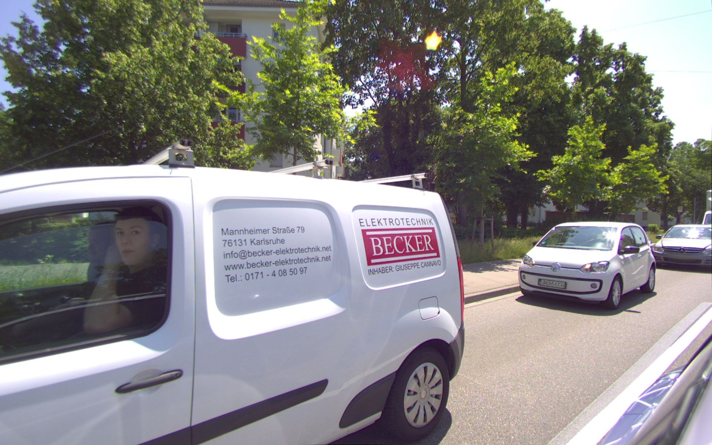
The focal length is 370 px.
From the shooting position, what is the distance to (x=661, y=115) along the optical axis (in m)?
34.6

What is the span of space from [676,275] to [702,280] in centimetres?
107

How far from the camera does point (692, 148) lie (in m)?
48.5

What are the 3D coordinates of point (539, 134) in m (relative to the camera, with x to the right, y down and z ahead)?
(11.88, -5.08, 23.26)

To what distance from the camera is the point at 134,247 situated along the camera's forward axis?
1.73 m

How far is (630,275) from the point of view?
669cm

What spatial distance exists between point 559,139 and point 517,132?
99.9 inches

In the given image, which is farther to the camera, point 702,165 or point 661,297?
point 702,165

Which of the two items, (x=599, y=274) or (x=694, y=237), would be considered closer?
(x=599, y=274)

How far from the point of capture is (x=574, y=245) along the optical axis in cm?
693

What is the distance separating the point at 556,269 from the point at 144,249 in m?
6.88

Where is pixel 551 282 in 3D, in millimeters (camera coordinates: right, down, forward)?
(3619, 1106, 6635)

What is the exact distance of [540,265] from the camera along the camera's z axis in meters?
6.87

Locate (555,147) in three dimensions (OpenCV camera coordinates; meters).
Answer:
(13.05, -4.34, 23.53)

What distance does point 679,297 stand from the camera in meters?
7.10

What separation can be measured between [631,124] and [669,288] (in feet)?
93.9

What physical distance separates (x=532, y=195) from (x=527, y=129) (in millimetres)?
4258

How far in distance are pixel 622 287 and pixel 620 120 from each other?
33233mm

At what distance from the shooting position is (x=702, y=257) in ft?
36.8

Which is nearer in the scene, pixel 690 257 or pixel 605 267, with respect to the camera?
pixel 605 267

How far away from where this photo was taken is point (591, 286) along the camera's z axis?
6.21m

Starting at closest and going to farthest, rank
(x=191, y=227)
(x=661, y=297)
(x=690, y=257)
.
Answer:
1. (x=191, y=227)
2. (x=661, y=297)
3. (x=690, y=257)

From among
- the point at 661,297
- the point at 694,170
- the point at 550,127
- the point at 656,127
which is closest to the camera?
the point at 661,297
